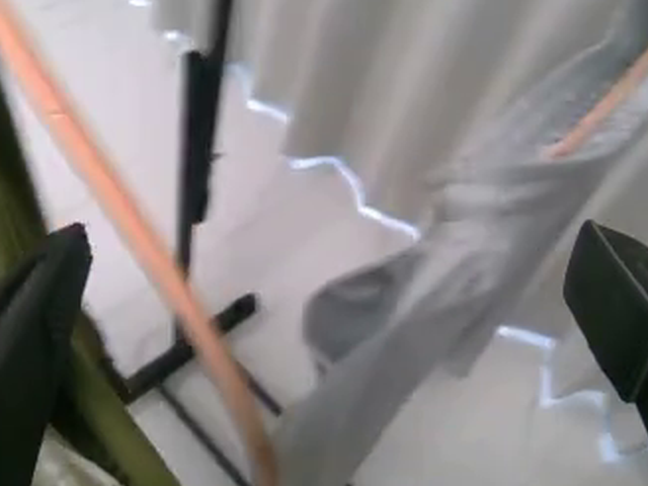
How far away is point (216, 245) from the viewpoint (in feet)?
4.723

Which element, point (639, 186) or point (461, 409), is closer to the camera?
point (639, 186)

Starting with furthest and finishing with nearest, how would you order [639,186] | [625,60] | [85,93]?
[85,93] > [639,186] > [625,60]

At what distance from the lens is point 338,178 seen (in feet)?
5.392

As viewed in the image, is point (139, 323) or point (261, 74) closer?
point (139, 323)

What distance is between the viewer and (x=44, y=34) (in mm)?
1673

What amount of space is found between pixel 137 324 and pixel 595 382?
95.4cm

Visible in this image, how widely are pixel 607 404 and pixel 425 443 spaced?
0.423m

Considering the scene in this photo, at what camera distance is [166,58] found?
1739 mm

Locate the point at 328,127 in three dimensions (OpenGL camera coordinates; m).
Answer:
(0.010, 0.279, -1.553)

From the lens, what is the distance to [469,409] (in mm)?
1361

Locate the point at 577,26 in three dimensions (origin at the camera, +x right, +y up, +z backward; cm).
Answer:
(38.4, 32.8, -99.5)

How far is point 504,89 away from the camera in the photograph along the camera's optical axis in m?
1.149

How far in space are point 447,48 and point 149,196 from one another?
2.387 feet

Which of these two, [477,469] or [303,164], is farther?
[303,164]

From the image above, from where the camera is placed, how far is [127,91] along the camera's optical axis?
64.44 inches

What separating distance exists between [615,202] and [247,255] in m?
0.752

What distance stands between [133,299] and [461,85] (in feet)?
2.571

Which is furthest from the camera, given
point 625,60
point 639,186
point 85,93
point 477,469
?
point 85,93

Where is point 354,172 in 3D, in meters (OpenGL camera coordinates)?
(0.075, 0.176, -1.619)

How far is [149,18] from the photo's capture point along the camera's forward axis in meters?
1.817

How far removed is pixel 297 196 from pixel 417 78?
0.443 metres

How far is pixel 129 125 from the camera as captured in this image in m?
1.572
